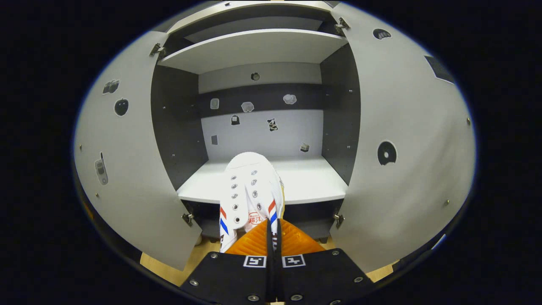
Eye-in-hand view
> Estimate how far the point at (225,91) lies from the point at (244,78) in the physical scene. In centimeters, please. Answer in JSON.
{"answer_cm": 11.3}
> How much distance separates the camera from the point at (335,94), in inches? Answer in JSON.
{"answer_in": 15.8}
